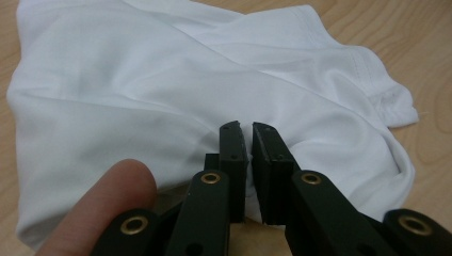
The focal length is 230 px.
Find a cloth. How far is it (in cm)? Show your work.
Location: (159, 96)
Opposite edges: (16, 125), (410, 97)
Size in the image = √((410 − 16)² + (125 − 97)²) = 395 px
True size ≈ 20.3 cm
Distance = focal length × true size / size in the image = 230 × 20.3 / 395 = 11.8 cm
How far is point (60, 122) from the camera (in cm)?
9.1
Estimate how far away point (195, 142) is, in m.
0.097
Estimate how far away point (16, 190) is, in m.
0.095
